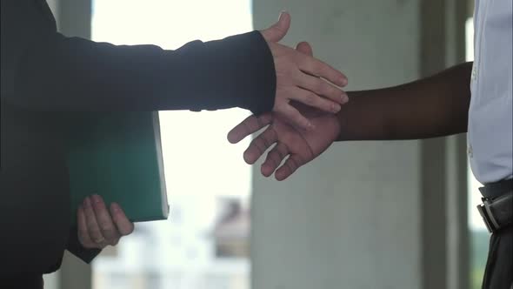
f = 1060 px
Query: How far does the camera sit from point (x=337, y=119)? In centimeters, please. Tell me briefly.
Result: I'd say 192 centimetres.
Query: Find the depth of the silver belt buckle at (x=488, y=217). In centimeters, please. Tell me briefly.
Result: 155 centimetres, roughly.
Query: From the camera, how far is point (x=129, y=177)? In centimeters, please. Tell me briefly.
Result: I'd estimate 178 centimetres.
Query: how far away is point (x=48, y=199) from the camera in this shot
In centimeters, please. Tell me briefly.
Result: I'd estimate 160 centimetres.
